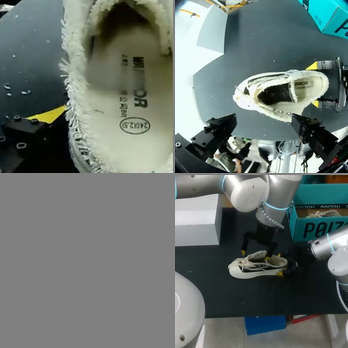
How far does the tongue at (124, 1) sit from the spot at (165, 52) in centimetres?
4.7 cm
How far does the spot at (9, 95) sit from the spot at (9, 20) in centimetres?
15.4 cm
How far does the spot at (141, 77) sit from the spot at (11, 28) in centimetres?
19.5 cm
How far does the spot at (71, 58) sit from the spot at (106, 1) in centimetres?
4.4 cm
How far is the tongue at (124, 1) from where the picture was taken in centimetres?
10.3 cm
